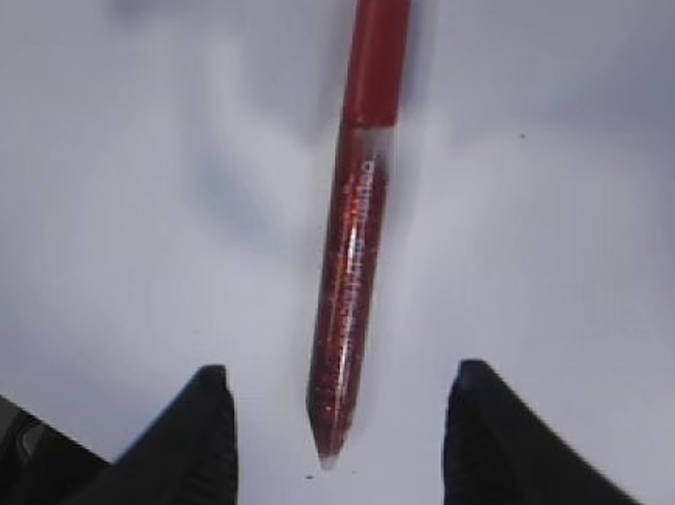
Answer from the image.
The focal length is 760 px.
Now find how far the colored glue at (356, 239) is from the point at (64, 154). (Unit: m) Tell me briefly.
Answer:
Straight-line distance, the point at (64, 154) to the colored glue at (356, 239): 0.084 m.
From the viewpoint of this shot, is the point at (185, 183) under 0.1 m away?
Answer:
No
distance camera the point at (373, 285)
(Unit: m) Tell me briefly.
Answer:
Along the camera's viewing axis, the point at (373, 285) is 0.212 m out.
